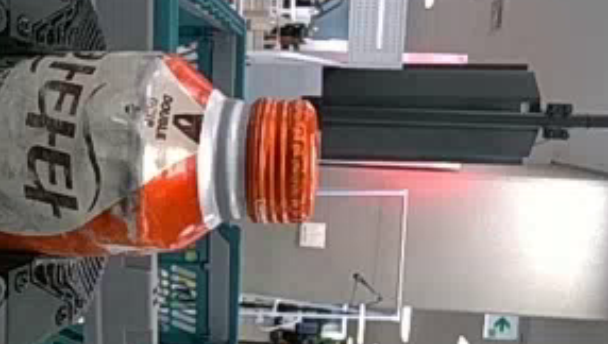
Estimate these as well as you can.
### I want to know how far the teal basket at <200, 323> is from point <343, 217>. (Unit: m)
1.75

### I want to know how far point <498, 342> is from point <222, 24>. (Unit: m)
3.88

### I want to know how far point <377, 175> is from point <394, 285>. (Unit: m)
0.56

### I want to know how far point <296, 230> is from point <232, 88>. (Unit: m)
1.84

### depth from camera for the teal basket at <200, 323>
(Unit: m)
0.62

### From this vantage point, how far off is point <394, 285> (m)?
2.36

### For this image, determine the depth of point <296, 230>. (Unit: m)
2.35

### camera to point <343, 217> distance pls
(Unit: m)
2.33

